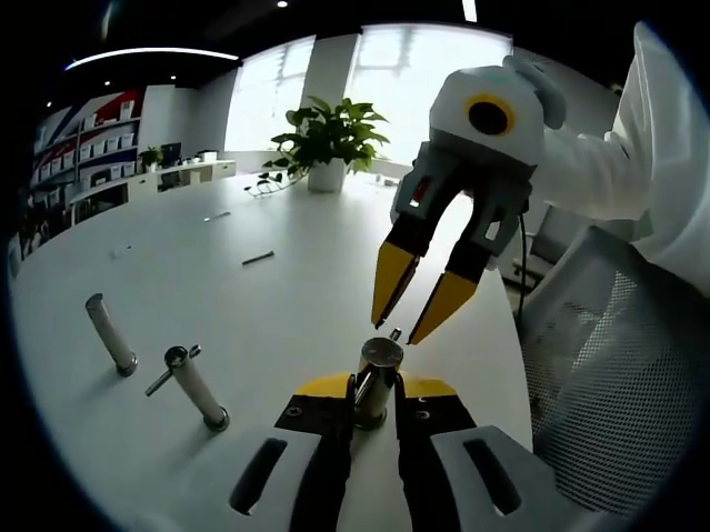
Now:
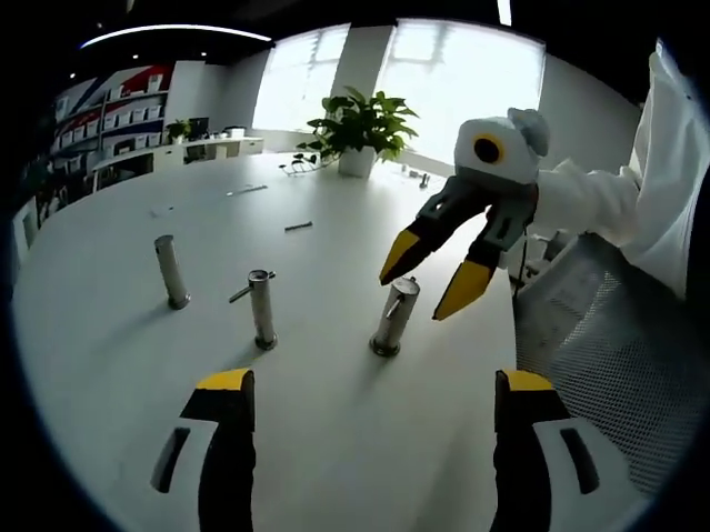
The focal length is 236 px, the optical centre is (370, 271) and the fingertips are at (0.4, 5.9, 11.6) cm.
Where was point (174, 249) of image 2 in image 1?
[106, 310]
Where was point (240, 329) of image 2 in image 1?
[185, 408]
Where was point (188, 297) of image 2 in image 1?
[134, 360]
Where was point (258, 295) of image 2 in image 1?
[184, 379]
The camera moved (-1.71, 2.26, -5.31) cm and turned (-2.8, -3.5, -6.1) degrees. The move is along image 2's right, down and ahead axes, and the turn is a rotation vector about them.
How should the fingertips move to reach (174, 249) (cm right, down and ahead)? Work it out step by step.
Match in image 1: (106, 310)
Lens distortion: too large to triangulate
Depth ≈ 14.5 cm
Right of the camera ≈ -16.3 cm
Down from the camera ≈ -1.8 cm
Offset = (right, down, depth) − fingertips = (-16.3, -1.8, 14.5) − (0.4, 5.9, 11.6) = (-16.7, -7.7, 2.9) cm
Between the fingers? no
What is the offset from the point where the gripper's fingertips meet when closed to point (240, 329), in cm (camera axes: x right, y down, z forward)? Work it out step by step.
Match in image 1: (185, 408)
Lens distortion: too large to triangulate
Depth ≈ 17.0 cm
Right of the camera ≈ -10.8 cm
Down from the camera ≈ 4.8 cm
Offset = (right, down, depth) − fingertips = (-10.8, 4.8, 17.0) − (0.4, 5.9, 11.6) = (-11.2, -1.1, 5.4) cm
Between the fingers? no
